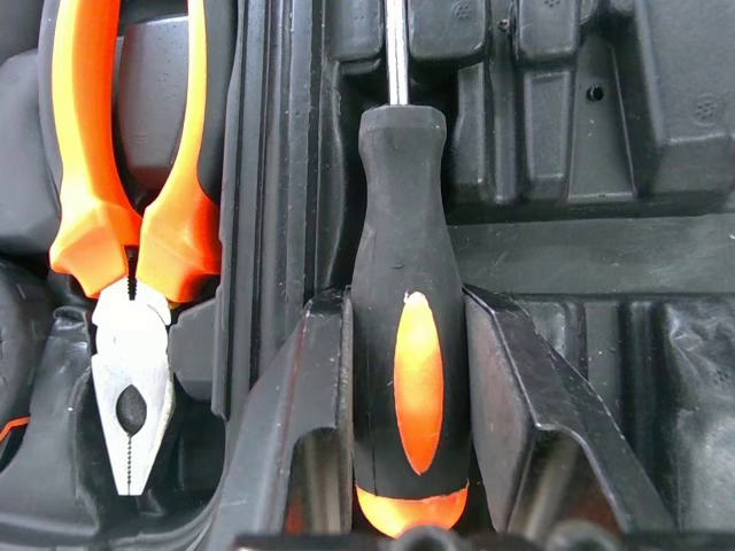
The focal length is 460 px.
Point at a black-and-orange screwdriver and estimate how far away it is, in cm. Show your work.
Position in the image: (408, 379)
Endpoints: (354, 268), (456, 267)
Size in the image = √((456 − 354)² + (268 − 267)²) = 102 px
True size ≈ 1.8 cm
Depth = focal length × true size ÷ size in the image = 460 × 1.8 ÷ 102 = 8.1 cm
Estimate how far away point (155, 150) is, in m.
0.11
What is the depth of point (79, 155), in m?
0.10
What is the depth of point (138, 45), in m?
0.11
